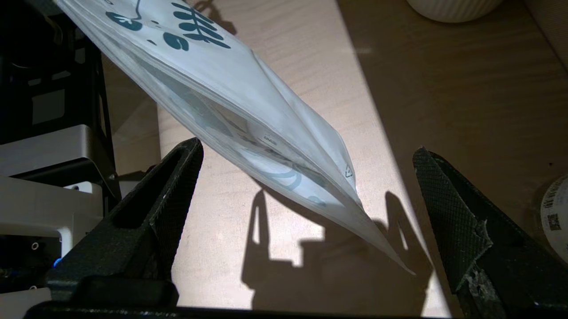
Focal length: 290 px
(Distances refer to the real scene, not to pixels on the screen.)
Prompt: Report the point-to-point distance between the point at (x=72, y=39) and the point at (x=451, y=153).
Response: The distance is about 0.561 m.

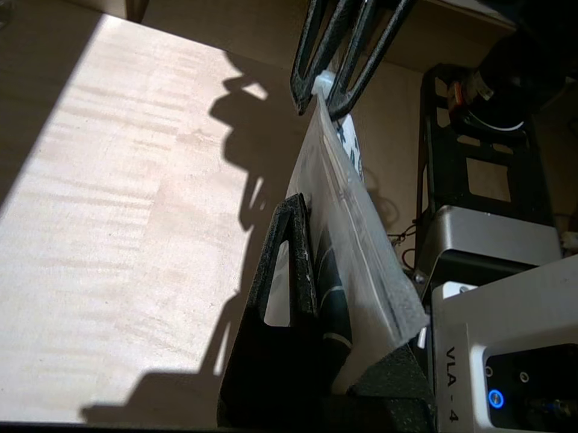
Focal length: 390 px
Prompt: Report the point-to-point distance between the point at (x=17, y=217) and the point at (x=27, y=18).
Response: The distance is about 0.152 m.

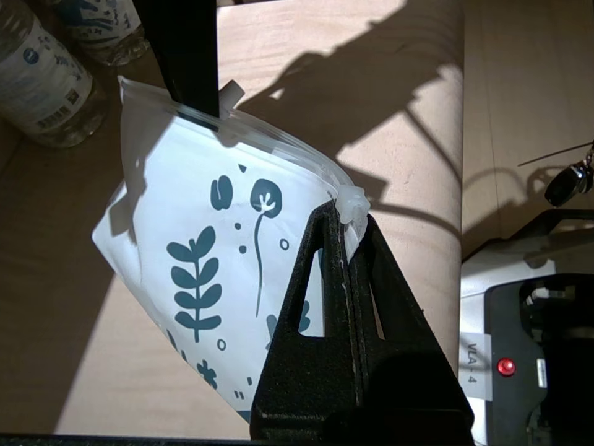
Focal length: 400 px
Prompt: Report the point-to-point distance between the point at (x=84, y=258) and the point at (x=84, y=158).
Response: The distance is about 0.091 m.

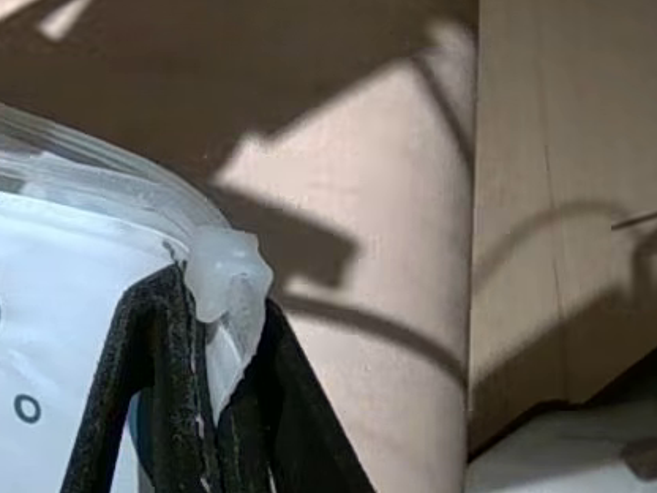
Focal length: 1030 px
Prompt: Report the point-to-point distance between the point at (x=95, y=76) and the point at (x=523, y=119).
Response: The distance is about 0.987 m.

